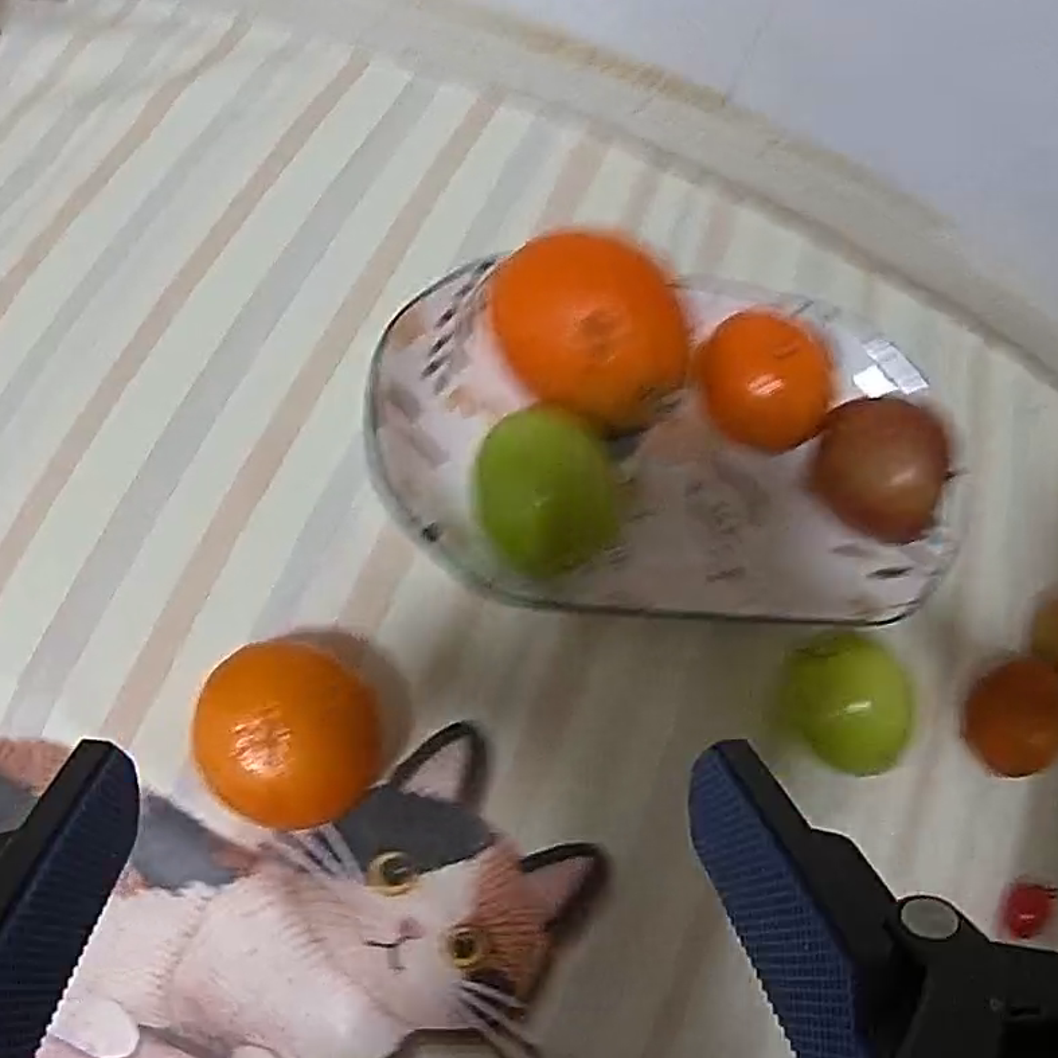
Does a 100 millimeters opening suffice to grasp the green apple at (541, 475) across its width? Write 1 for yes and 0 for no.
1

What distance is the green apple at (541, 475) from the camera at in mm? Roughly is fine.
Maybe 280 millimeters.

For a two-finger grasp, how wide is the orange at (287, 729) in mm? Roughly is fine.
Around 61 millimeters across.

